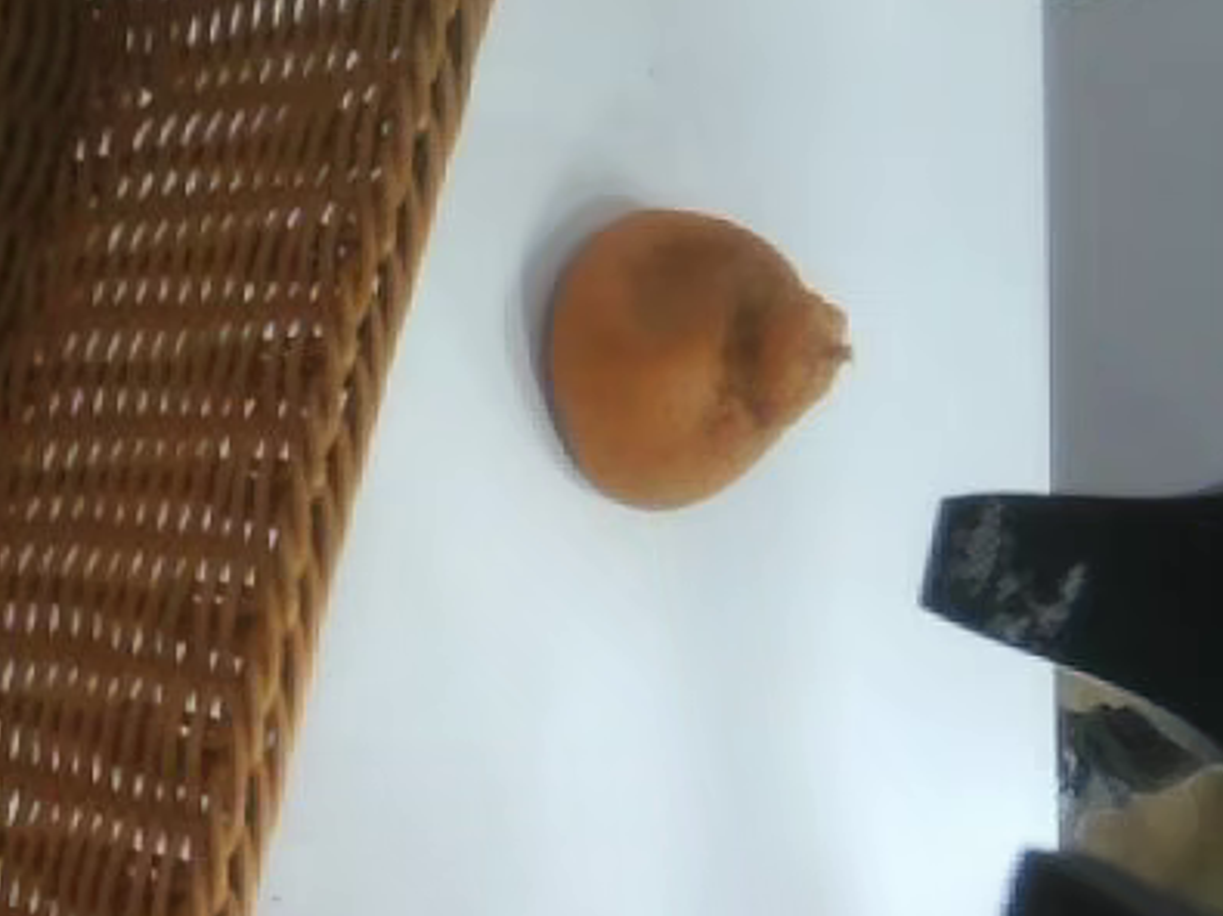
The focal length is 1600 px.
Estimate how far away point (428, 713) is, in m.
0.430
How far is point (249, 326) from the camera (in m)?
0.288
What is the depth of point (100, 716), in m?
0.279
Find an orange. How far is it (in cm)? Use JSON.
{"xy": [679, 357], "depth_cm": 43.7}
